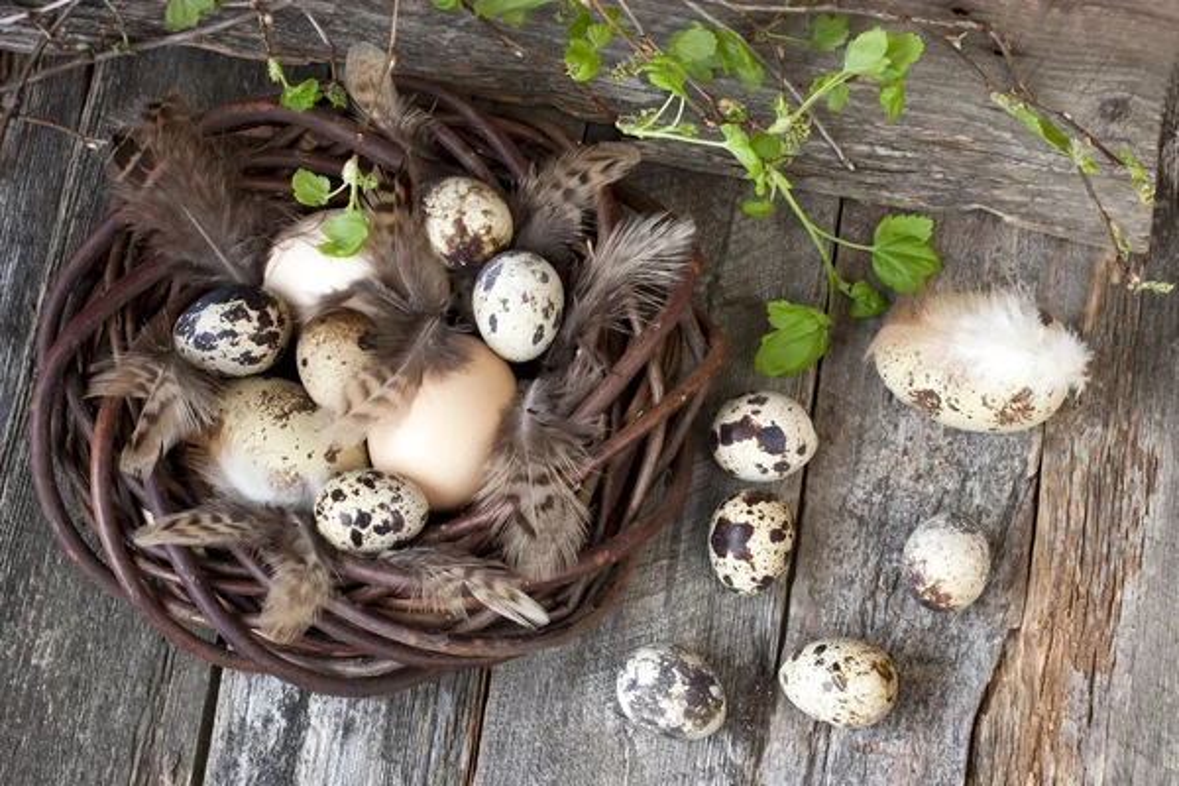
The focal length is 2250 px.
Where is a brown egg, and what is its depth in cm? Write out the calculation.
Position in the image: (449, 431)
Opposite edges: (411, 480), (500, 358)
Size in the image = √((500 - 411)² + (480 - 358)²) = 151 px
Actual size ≈ 4.2 cm
Depth = focal length · actual size / size in the image = 2250 · 4.2 / 151 = 62.6 cm
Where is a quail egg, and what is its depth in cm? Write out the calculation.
Position in the image: (840, 682)
Opposite edges: (779, 671), (895, 690)
Size in the image = √((895 - 779)² + (690 - 671)²) = 118 px
Actual size ≈ 3.5 cm
Depth = focal length · actual size / size in the image = 2250 · 3.5 / 118 = 66.7 cm
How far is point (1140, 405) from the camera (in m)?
0.716
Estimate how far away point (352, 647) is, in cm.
62.1
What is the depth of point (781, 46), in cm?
69.6
